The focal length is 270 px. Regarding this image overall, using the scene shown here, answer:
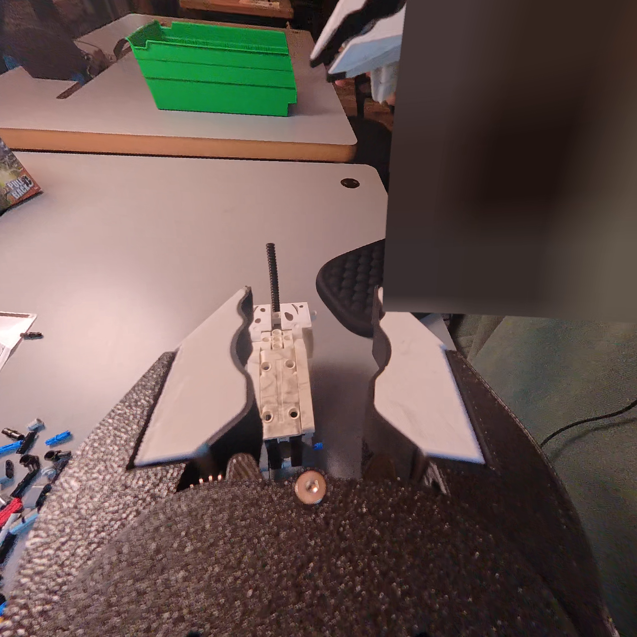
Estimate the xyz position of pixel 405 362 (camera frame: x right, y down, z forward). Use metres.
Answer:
(0.029, 0.014, 0.088)

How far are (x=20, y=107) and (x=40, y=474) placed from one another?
2.234ft

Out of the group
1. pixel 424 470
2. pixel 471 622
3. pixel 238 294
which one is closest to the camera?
pixel 471 622

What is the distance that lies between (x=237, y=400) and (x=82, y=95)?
2.710ft

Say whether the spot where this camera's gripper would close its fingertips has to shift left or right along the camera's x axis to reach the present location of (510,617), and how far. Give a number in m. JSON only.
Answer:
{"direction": "right", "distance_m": 0.027}

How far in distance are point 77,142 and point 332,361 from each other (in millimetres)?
597

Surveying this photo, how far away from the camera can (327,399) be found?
258 millimetres

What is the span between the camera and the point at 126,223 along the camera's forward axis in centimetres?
38.5

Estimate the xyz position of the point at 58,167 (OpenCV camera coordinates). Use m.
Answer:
(-0.443, -0.258, 0.455)

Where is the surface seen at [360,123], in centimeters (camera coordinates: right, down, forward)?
(19.6, -90.4, 124.0)

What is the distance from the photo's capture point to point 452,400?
7.5cm

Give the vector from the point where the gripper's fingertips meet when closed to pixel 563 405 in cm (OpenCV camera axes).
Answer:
(19.5, 8.3, 6.0)

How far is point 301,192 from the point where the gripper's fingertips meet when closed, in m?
0.38

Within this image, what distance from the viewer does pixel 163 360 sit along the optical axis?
87 mm

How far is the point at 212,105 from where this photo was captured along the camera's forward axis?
1.794 feet

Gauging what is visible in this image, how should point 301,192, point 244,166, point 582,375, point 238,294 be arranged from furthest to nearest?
1. point 244,166
2. point 301,192
3. point 582,375
4. point 238,294

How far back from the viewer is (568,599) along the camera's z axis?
4.2 centimetres

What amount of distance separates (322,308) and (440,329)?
14.1 cm

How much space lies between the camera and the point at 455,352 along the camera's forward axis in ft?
0.30

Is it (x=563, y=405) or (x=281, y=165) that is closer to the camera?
(x=563, y=405)

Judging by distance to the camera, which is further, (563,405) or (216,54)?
(216,54)

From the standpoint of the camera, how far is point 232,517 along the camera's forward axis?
4.8cm

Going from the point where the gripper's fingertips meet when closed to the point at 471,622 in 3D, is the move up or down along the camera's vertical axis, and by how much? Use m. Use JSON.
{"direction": "down", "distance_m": 0.057}

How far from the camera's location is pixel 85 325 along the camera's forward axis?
0.28m

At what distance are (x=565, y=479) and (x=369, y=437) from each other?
225 millimetres

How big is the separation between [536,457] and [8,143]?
2.580 ft
